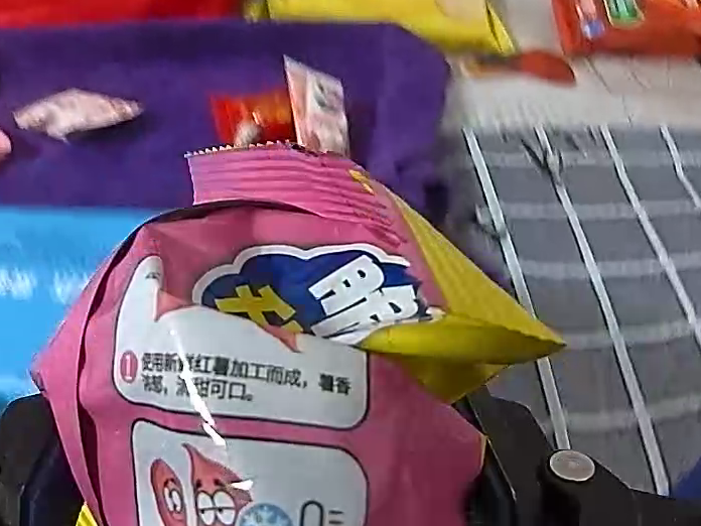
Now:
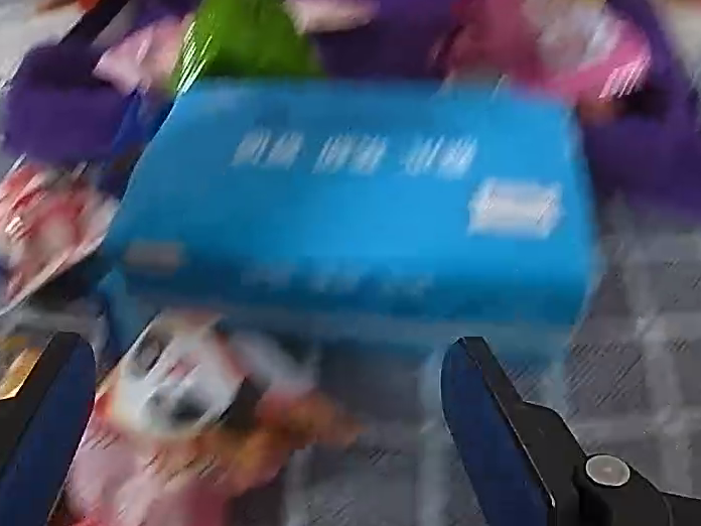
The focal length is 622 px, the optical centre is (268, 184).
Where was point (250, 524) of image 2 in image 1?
out of view
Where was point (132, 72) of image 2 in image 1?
out of view
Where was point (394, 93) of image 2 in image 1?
[72, 217]
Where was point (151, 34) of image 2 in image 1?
out of view
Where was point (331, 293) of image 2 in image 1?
out of view
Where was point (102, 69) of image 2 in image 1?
out of view
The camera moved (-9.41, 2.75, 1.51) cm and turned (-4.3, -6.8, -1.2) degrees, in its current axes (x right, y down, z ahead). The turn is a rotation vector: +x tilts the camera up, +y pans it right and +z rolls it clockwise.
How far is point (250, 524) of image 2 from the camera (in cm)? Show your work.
In image 1: out of view, so can't triangulate
Depth by eye ≈ 17.2 cm
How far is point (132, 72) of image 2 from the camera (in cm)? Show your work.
In image 1: out of view, so can't triangulate
Depth by eye ≈ 32.8 cm
